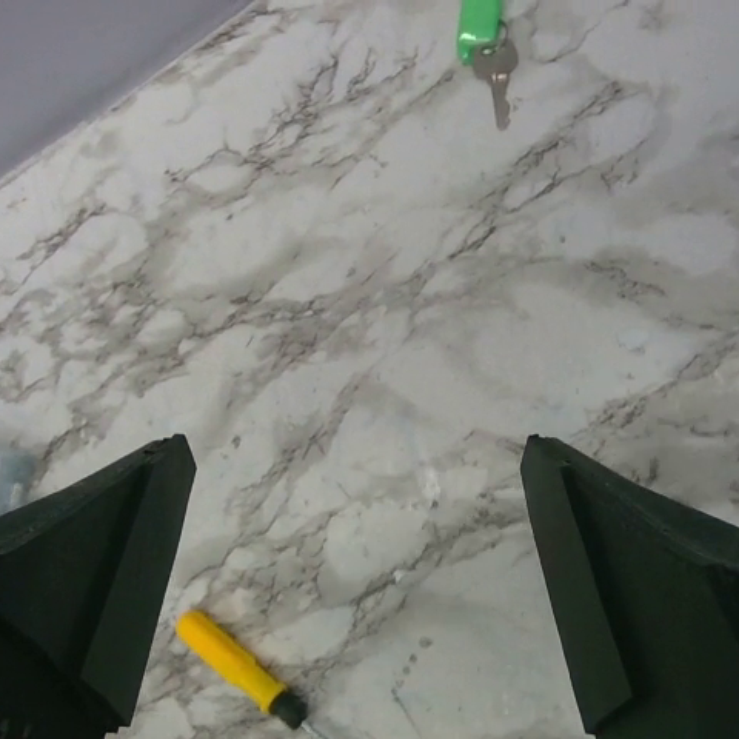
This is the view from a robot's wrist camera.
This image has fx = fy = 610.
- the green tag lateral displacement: 6.1 cm to the right
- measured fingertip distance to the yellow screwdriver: 27.8 cm
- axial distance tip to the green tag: 29.1 cm
